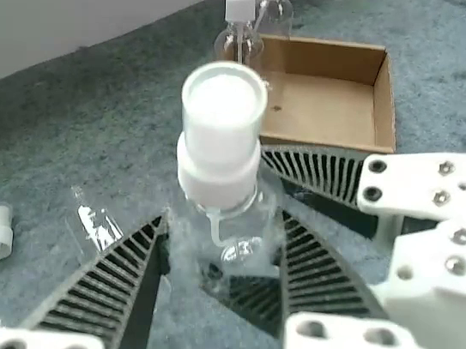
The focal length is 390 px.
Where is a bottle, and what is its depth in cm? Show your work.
Location: (228, 213)
Edges: (178, 174), (258, 167)
Span in pixels = √((258 − 178)² + (174 − 167)²) = 80 px
Real span ≈ 2.1 cm
Depth = focal length × real span / span in pixels = 390 × 2.1 / 80 = 10.2 cm
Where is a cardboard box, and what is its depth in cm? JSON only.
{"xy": [331, 95], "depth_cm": 39.2}
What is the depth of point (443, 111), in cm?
36.6
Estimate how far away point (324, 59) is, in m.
0.399
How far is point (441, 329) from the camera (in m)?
0.097
